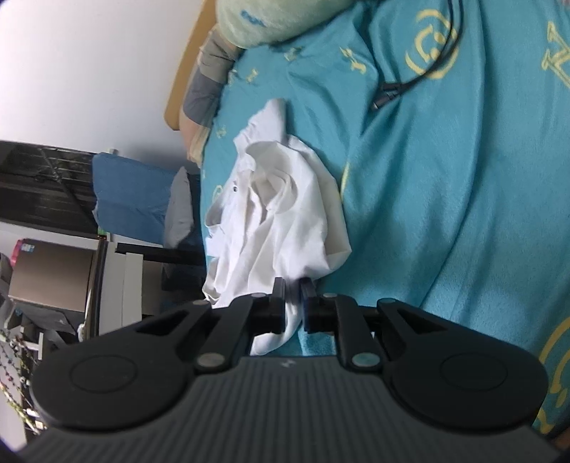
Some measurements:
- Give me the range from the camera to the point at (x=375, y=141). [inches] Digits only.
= 8.5
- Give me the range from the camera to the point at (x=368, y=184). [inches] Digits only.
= 8.2
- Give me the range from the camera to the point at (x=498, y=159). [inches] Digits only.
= 5.2
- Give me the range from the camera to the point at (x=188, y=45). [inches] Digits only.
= 35.4
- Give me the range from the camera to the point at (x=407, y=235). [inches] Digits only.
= 7.2
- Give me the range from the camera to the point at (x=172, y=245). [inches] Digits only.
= 41.5
